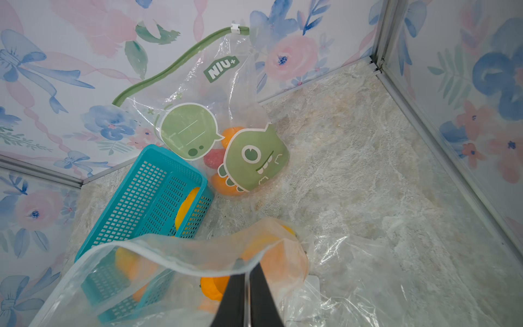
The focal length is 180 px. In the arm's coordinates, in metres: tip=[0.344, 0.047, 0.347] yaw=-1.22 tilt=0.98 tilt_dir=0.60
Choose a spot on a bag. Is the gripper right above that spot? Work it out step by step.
Bag: pixel (207, 118)
Going straight down, the gripper lands at: (307, 264)
Error right in the picture ≈ -0.151 m
Error up in the picture ≈ 0.249 m
Picture right, in the arm's axes = (cos(yaw), sin(yaw)) = (cos(-1.22), sin(-1.22)) = (0.344, -0.939)
Picture up, in the arm's axes = (-sin(yaw), cos(yaw)) = (0.939, 0.344)
Move = error right × picture right + error up × picture up = -0.151 × (0.344, -0.939) + 0.249 × (0.939, 0.344) = (0.182, 0.227) m
New position = tip + move = (0.344, 0.047) + (0.182, 0.227) = (0.526, 0.274) m
Length of the move = √(0.182² + 0.227²) = 0.291 m
Lined up (within 0.02 m)? 0.291 ≥ 0.02, so no
